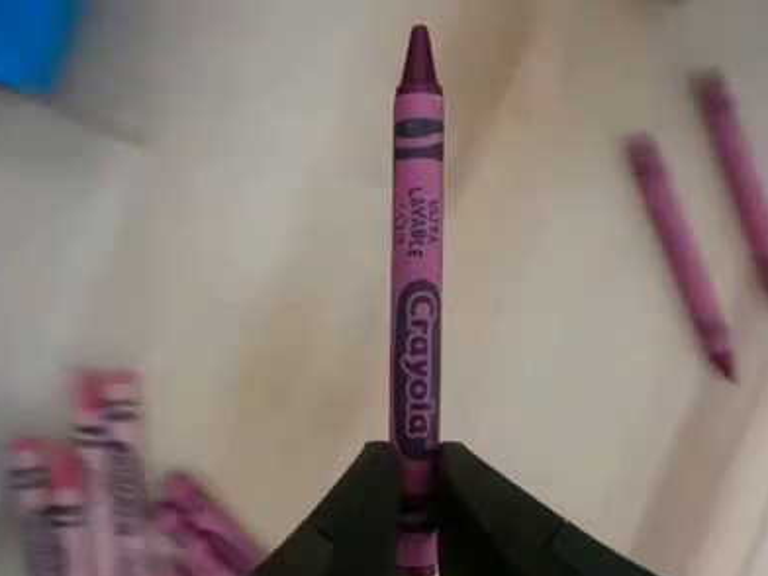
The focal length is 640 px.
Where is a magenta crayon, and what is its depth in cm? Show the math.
Position in the image: (667, 214)
Edge pixels: (636, 136), (731, 378)
Span in pixels = √((731 − 636)² + (378 − 136)²) = 260 px
Physical span ≈ 9.3 cm
Depth = focal length × physical span / span in pixels = 640 × 9.3 / 260 = 22.9 cm
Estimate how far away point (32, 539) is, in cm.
18.4
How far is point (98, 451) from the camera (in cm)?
18.5
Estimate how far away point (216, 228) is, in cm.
19.4
